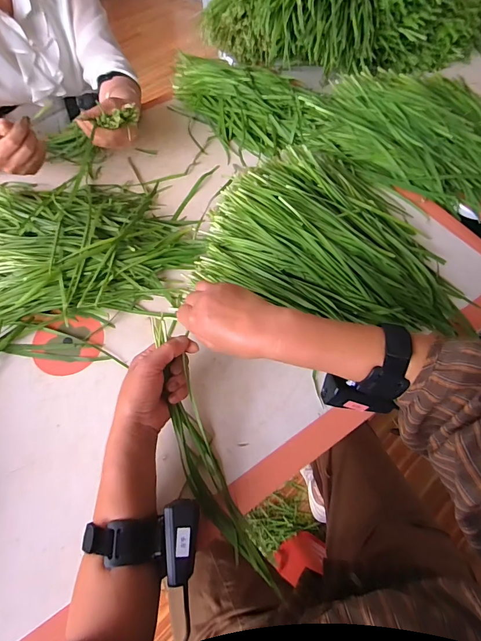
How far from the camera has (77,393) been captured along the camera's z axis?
1.510 ft

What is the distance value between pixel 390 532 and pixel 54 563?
43.1 centimetres

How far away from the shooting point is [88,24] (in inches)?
29.15

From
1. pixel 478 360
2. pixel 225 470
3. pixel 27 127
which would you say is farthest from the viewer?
pixel 27 127

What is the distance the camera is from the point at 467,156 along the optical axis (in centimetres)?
63.5

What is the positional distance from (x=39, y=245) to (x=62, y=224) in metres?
0.048

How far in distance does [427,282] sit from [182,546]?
460 millimetres

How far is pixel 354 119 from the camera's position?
65.6 centimetres

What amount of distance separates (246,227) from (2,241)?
14.27 inches

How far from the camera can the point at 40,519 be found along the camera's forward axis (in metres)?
0.392

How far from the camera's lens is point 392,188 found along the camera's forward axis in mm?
645

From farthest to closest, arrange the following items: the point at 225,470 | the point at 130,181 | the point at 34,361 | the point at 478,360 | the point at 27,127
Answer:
the point at 130,181
the point at 27,127
the point at 34,361
the point at 225,470
the point at 478,360

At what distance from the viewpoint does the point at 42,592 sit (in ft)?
1.186

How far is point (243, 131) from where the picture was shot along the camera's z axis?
706 mm

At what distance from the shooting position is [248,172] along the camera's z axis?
0.580 m

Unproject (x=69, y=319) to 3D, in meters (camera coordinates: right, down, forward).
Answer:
(-0.240, -0.001, 0.509)

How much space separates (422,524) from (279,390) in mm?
277

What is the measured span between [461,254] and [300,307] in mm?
278

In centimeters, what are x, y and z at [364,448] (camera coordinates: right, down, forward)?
(20.8, 21.4, 60.8)

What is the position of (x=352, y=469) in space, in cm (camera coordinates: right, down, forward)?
(18.7, 24.9, 60.6)

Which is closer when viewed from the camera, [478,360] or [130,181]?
[478,360]

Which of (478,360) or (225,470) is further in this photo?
(225,470)
